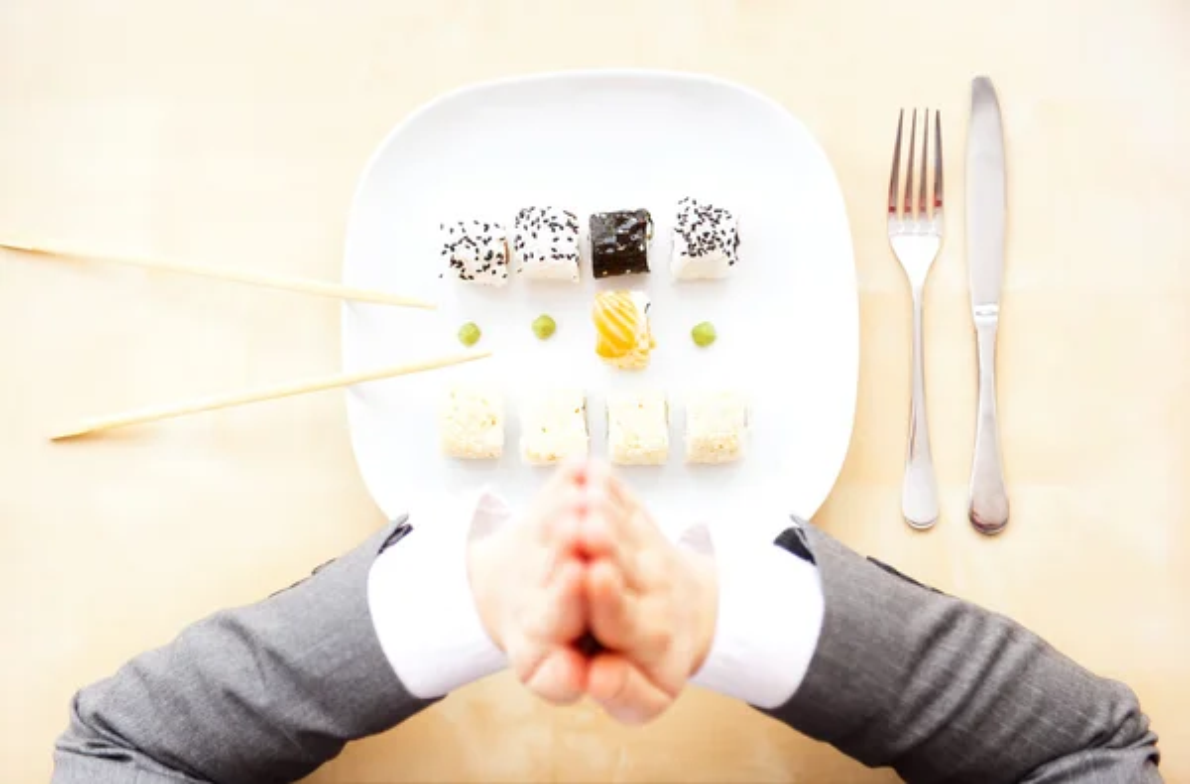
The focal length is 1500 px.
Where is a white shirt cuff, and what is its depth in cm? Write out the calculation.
Position in the image: (435, 600)
Edges: (425, 697), (443, 507)
Size in the image = sqrt((443 - 425)**2 + (697 - 507)**2) = 191 px
Actual size ~ 8.2 cm
Depth = focal length * actual size / size in the image = 1500 * 8.2 / 191 = 64.4 cm
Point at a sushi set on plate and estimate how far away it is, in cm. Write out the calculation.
Position in the image: (605, 298)
Edges: (348, 266), (855, 326)
Size in the image = sqrt((855 - 348)**2 + (326 - 266)**2) = 511 px
Actual size ~ 25.3 cm
Depth = focal length * actual size / size in the image = 1500 * 25.3 / 511 = 74.3 cm
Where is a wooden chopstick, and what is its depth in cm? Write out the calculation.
Position in the image: (256, 395)
Edges: (50, 439), (490, 352)
Size in the image = sqrt((490 - 50)**2 + (439 - 352)**2) = 449 px
Actual size ~ 22.3 cm
Depth = focal length * actual size / size in the image = 1500 * 22.3 / 449 = 74.5 cm
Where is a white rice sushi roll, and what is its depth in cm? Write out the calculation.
Position in the image: (703, 241)
Edges: (703, 278), (705, 205)
Size in the image = sqrt((705 - 703)**2 + (278 - 205)**2) = 73 px
Actual size ~ 3.5 cm
Depth = focal length * actual size / size in the image = 1500 * 3.5 / 73 = 71.9 cm
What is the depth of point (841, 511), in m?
0.74
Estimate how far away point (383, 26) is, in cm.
76.7
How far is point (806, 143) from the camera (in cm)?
73.2
